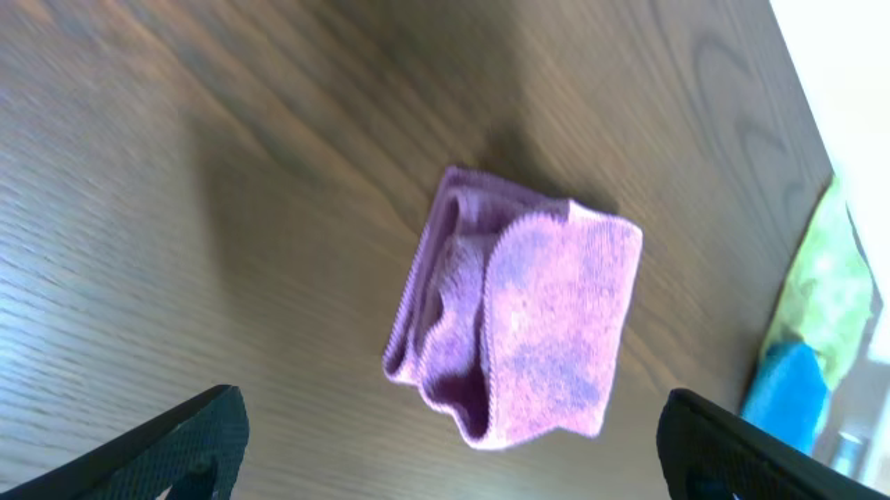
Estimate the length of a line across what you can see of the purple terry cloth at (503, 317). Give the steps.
Actual size ≈ 12.4 cm
Endpoints: (405, 287), (616, 353)
Size in pixels = √((616 − 405)² + (353 − 287)²) = 221 px
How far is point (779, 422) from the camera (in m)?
0.503
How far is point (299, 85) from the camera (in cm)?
18.6
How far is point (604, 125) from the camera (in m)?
0.295
